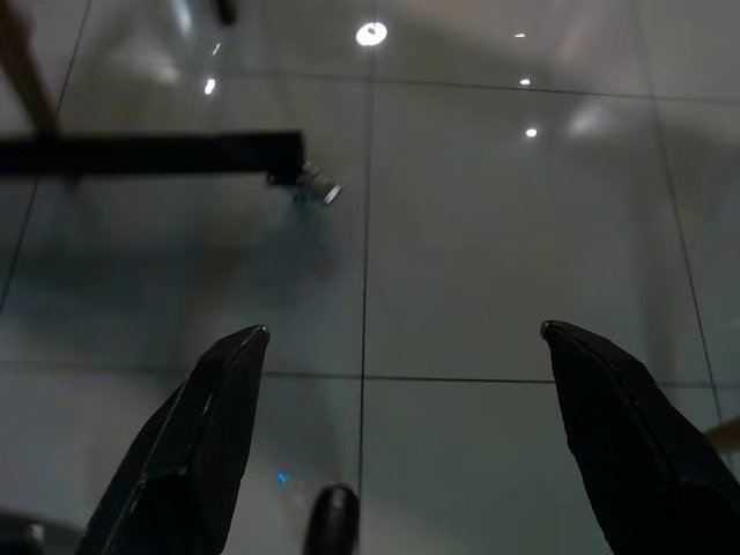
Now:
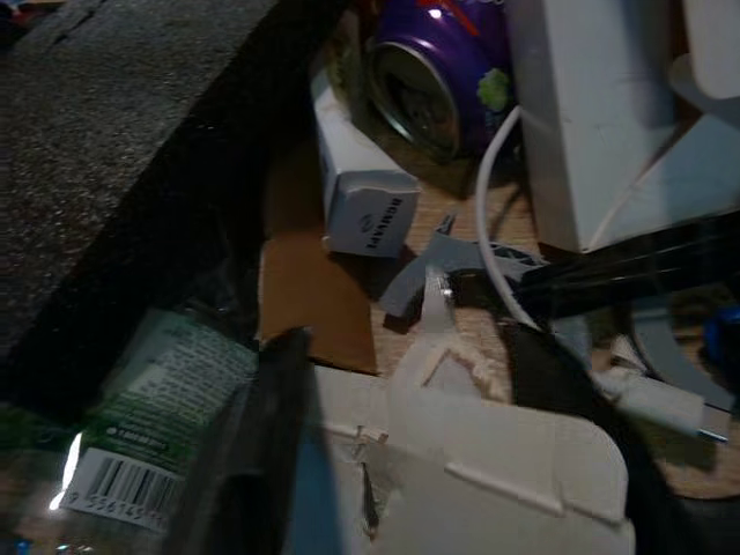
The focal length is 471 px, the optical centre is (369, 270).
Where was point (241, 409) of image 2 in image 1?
on the gripper
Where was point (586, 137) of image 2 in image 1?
out of view
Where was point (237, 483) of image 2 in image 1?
on the gripper
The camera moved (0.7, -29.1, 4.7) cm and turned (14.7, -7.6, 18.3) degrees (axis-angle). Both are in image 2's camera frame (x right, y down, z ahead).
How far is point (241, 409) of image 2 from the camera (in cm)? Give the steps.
Same point in image 1: it moves with the camera, so can't triangulate
Estimated depth ≈ 8.6 cm
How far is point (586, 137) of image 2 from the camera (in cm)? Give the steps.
Same point in image 1: out of view, so can't triangulate
Estimated depth ≈ 11.3 cm
